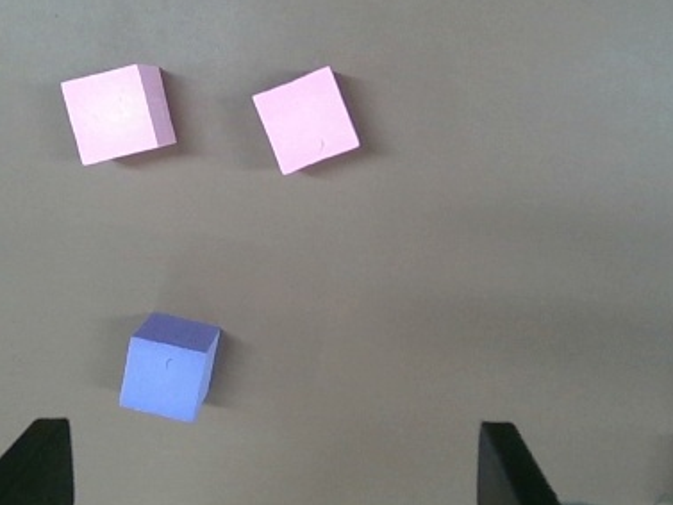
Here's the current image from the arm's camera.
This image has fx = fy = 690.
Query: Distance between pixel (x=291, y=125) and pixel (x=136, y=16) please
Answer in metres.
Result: ~0.166 m.
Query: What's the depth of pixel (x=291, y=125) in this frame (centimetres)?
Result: ~49.8 cm.
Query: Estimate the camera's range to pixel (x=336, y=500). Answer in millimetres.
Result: ~623 mm.
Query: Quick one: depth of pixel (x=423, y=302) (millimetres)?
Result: ~584 mm.
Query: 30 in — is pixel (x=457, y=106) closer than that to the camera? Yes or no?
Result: Yes.
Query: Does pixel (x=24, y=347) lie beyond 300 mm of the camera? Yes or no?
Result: Yes.
